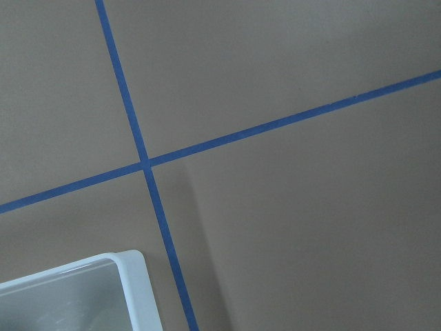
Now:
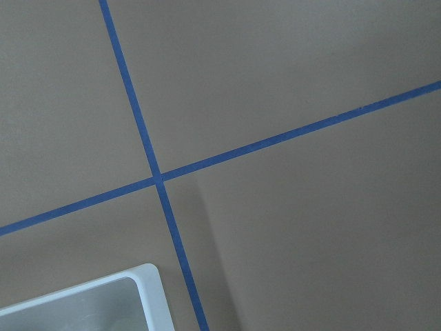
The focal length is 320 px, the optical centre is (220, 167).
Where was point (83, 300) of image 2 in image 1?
[65, 286]
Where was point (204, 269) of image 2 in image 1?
[191, 258]
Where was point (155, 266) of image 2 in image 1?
[140, 252]
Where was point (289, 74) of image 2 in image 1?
[283, 60]
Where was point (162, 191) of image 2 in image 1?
[150, 176]
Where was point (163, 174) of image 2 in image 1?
[151, 160]
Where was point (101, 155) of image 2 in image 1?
[88, 139]
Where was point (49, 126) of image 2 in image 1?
[35, 108]
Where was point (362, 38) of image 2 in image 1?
[357, 27]
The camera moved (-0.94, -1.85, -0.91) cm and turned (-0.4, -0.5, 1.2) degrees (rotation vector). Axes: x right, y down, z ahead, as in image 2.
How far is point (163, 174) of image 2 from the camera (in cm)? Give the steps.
Match in image 1: (151, 160)
Lens distortion: small
Corrected for the turn = (151, 160) rotated by (0.4, 0.5, -1.2) degrees = (154, 159)
Shift in y = 159 - 174 = -15 px
Pixels from centre = 159 - 167 = -8 px
Depth = (focal length * move down - pixels from centre * move ahead) / shift = (320 * (-1.85) - (-8) * (-0.91)) / (-15) = (-592 - 7.28) / (-15) = -599.28 / (-15) = 40.0 cm
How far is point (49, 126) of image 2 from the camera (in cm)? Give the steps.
Match in image 1: (35, 108)
Lens distortion: small
Corrected for the turn = (35, 108) rotated by (0.4, 0.5, -1.2) degrees = (37, 110)
Shift in y = 110 - 126 = -16 px
Pixels from centre = 110 - 167 = -57 px
Depth = (focal length * move down - pixels from centre * move ahead) / shift = (320 * (-1.85) - (-57) * (-0.91)) / (-16) = (-592 - 51.87) / (-16) = -643.87 / (-16) = 40.2 cm
